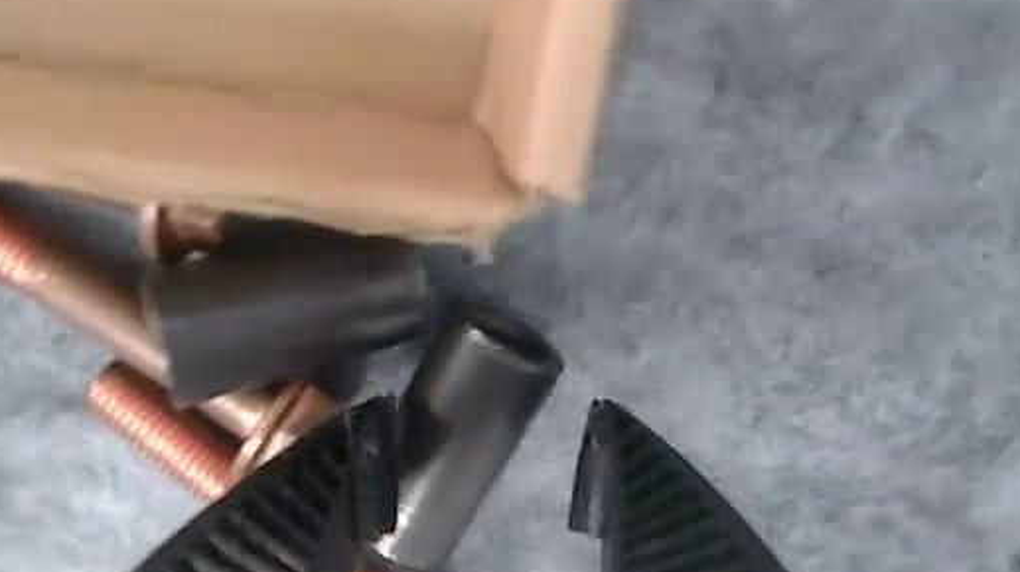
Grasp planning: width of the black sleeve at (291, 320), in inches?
Around 0.7 in, I'd say.

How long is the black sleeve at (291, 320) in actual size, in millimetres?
Estimated 34 mm.

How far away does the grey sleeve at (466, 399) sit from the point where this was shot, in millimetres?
About 119 mm from the camera.

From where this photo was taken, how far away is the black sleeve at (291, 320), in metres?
Depth: 0.115 m.

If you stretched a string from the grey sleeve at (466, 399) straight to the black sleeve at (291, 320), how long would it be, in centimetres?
roughly 2.5 cm

